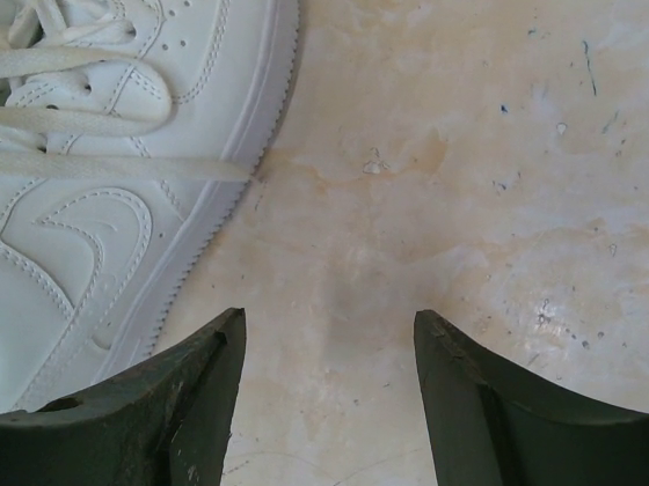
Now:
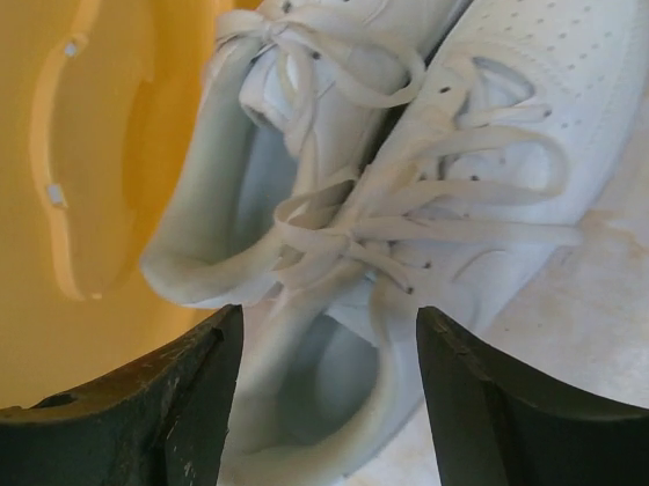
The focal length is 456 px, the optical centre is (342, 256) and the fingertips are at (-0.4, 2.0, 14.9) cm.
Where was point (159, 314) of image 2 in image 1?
out of view
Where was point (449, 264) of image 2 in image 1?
[26, 204]
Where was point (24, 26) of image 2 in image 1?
out of view
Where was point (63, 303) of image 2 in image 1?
out of view
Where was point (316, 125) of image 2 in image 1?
out of view
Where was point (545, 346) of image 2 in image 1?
[251, 298]
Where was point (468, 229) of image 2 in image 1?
[47, 163]
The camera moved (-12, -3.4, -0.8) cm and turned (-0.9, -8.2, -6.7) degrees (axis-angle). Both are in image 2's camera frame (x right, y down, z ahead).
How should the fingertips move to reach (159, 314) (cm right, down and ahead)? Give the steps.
Same point in image 1: out of view, so can't triangulate
Depth by eye: about 23.9 cm
Right of the camera = (x - centre x) * depth / focal length = (159 - 342) * 23.9 / 456 = -9.6 cm
Down from the camera = (y - centre y) * depth / focal length = (314 - 256) * 23.9 / 456 = 3.0 cm
From the fingertips = (right, down, depth) - fingertips = (-9.6, 3.0, 23.9) - (-0.4, 2.0, 14.9) = (-9.2, 1.0, 9.0) cm
Would closing now pinch that exact spot? no
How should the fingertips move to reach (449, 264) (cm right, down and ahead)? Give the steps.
Same point in image 1: (26, 204)
Lens distortion: small
Corrected for the turn = (26, 204) rotated by (0.9, 8.2, 6.7) degrees = (121, 171)
Disparity in x = 121 - 449 = -328 px
Pixels from centre = 121 - 342 = -221 px
Depth = (focal length * move right - pixels from centre * move ahead) / disparity = (456 * (-12) - (-221) * (-0.8)) / (-328) = (-5472 - 176.8) / (-328) = -5648.8 / (-328) = 17.2 cm
Right of the camera = (x - centre x) * depth / focal length = (449 - 342) * 17.2 / 456 = 4.0 cm
Down from the camera = (y - centre y) * depth / focal length = (264 - 256) * 17.2 / 456 = 0.3 cm
From the fingertips = (right, down, depth) - fingertips = (4.0, 0.3, 17.2) - (-0.4, 2.0, 14.9) = (4.4, -1.7, 2.3) cm
Would closing now pinch that exact spot? no
